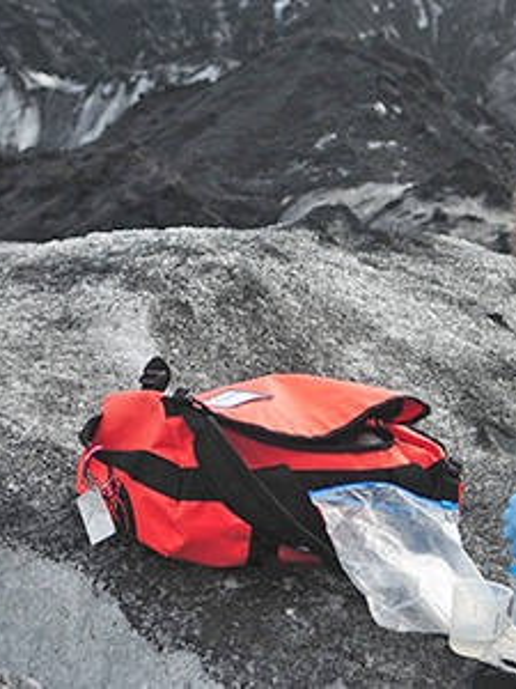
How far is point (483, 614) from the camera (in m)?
2.443
